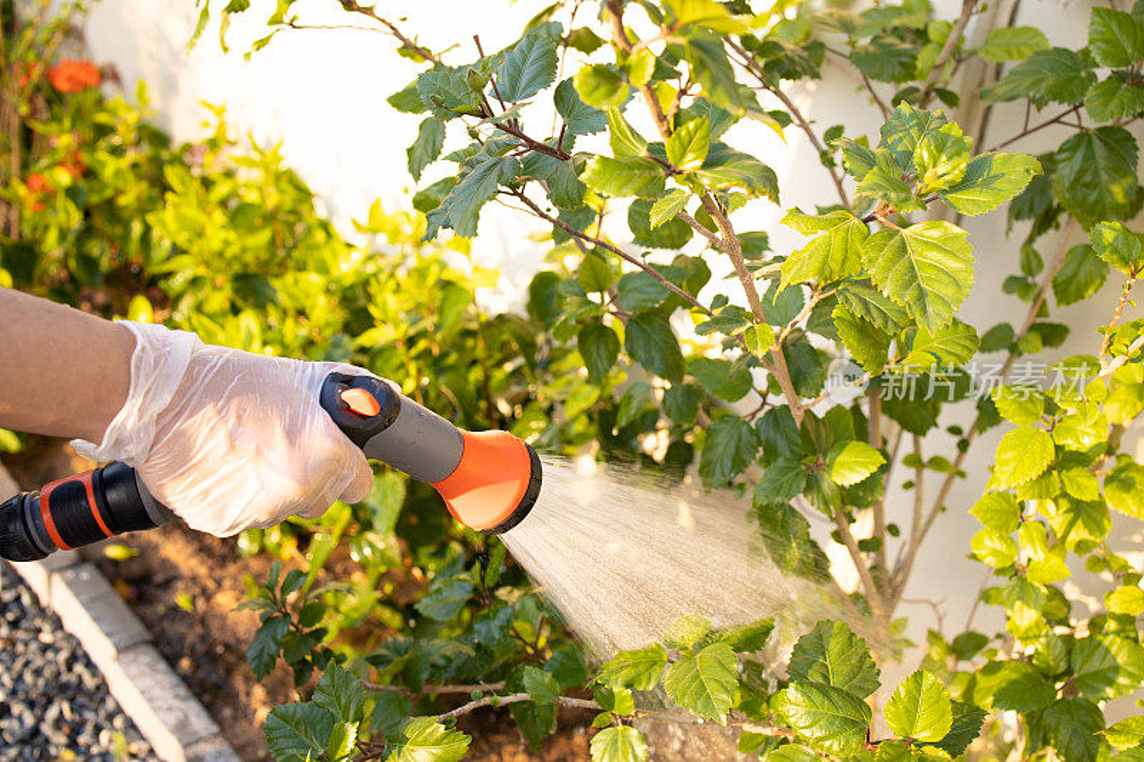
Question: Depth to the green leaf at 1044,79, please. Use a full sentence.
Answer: Along the camera's viewing axis, the green leaf at 1044,79 is 56.7cm out.

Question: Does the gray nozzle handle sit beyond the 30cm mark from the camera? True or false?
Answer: True.

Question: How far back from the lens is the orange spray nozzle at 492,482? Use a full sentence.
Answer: From where the picture was taken, the orange spray nozzle at 492,482 is about 52.0cm away.

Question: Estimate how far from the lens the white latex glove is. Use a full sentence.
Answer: By my estimate, the white latex glove is 49.3cm from the camera.

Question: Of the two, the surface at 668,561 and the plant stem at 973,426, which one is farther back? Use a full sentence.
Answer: Of the surface at 668,561 and the plant stem at 973,426, the more remote from the camera is the plant stem at 973,426.

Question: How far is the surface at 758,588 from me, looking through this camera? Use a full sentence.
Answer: The surface at 758,588 has a depth from the camera of 64.5cm.

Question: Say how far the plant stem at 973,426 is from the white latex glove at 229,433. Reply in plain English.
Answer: Straight-line distance, the plant stem at 973,426 to the white latex glove at 229,433: 44.1cm.

